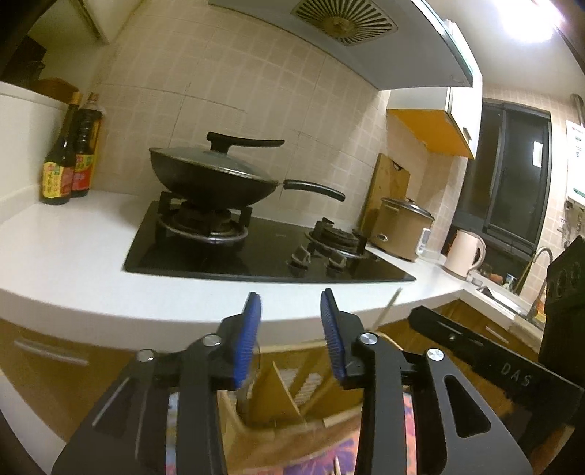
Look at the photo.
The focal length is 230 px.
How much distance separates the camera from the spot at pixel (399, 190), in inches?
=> 45.5 in.
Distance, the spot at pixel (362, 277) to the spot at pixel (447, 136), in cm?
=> 100.9 cm.
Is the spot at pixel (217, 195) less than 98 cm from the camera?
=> Yes.
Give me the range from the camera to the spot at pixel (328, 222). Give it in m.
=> 0.763 m.
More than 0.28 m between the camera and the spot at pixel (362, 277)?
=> Yes.
